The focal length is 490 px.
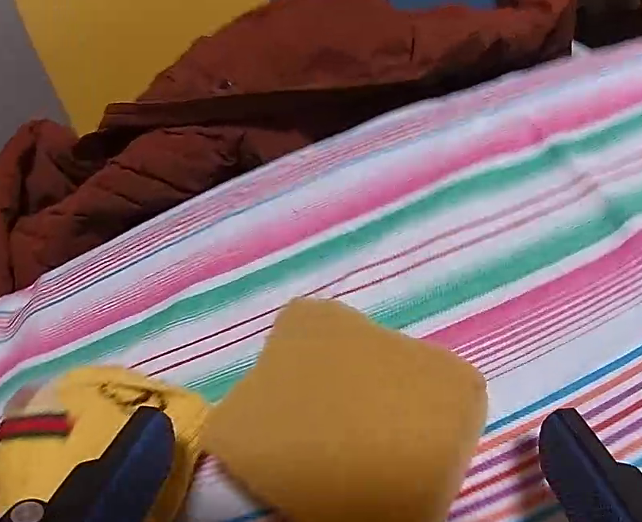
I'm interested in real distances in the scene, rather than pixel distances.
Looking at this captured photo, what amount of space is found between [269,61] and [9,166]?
0.918ft

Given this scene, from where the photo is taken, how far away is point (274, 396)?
11.7 centimetres

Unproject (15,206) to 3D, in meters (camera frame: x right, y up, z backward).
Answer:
(-0.296, 0.053, -0.403)

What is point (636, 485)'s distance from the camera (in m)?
0.07

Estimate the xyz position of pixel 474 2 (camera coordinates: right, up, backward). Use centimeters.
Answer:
(24.5, 42.7, -69.3)

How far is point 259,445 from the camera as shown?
11.0 cm

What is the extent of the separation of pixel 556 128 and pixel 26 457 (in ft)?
0.79

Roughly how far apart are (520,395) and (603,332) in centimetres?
3.4

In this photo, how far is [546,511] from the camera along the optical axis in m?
0.10

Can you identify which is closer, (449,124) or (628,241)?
(628,241)

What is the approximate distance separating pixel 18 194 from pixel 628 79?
49.9cm

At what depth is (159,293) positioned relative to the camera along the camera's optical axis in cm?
21.7

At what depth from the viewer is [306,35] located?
35.0 cm

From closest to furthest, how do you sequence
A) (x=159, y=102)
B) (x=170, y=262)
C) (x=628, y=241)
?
(x=628, y=241) → (x=170, y=262) → (x=159, y=102)

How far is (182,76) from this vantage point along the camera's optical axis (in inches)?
14.54

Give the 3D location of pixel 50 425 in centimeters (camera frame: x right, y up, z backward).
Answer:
(-7.8, -4.6, -11.9)

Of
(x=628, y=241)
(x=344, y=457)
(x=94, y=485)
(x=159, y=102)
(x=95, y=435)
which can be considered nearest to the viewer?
(x=94, y=485)

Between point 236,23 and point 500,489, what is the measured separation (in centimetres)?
40.8

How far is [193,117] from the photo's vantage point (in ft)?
1.18

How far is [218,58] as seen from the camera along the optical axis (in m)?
0.37

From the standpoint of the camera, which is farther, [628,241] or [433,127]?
[433,127]

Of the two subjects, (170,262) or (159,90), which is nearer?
(170,262)

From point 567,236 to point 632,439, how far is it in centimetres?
7.9
